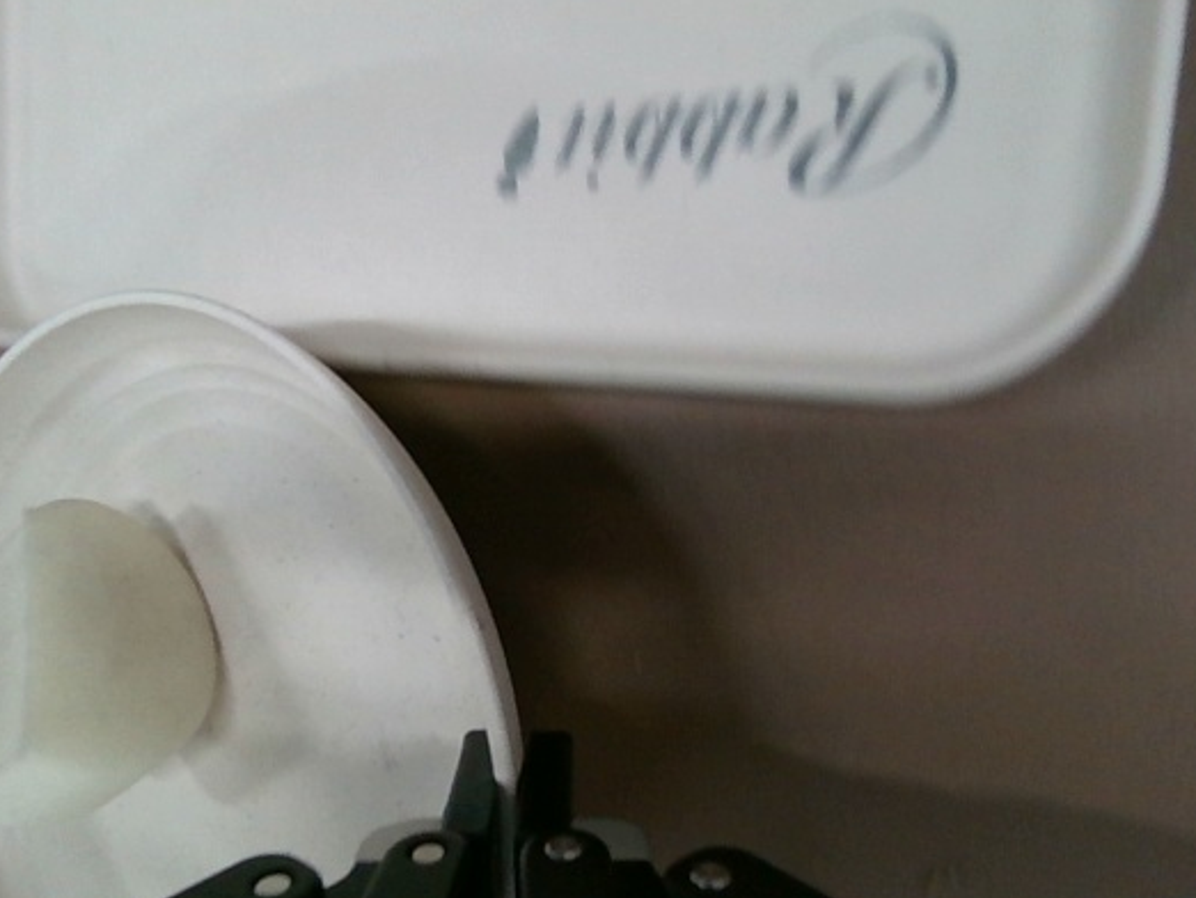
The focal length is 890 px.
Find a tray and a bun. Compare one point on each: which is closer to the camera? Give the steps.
Tray: pixel (296, 227), depth ≈ 20.7 cm
Bun: pixel (79, 663), depth ≈ 15.9 cm
Compare the depths: 15.9 < 20.7
Closer to the camera: bun
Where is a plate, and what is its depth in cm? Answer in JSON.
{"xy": [353, 571], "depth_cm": 16.9}
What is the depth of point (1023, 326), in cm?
13.8
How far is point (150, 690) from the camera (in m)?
0.169
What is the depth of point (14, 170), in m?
0.262
